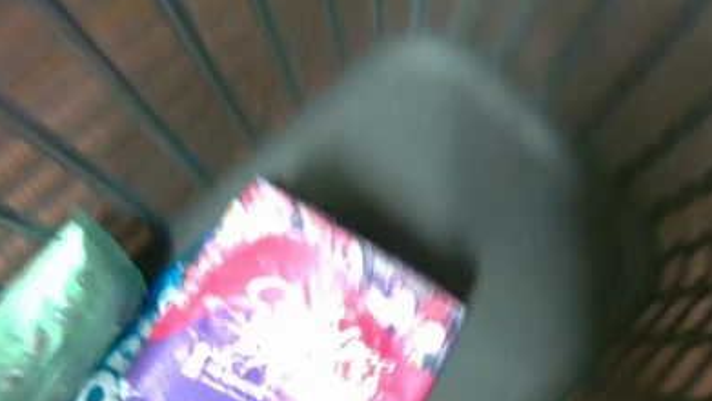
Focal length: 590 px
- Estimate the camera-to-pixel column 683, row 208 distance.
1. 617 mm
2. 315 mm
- 2. 315 mm
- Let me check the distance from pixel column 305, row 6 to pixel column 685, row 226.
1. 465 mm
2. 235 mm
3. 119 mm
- 2. 235 mm
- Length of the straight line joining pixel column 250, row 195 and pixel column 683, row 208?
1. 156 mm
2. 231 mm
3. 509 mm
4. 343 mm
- 2. 231 mm
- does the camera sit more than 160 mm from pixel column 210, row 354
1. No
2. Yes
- 2. Yes
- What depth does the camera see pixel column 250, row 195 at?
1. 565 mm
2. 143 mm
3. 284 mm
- 3. 284 mm
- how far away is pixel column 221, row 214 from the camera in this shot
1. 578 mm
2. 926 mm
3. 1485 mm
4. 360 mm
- 4. 360 mm
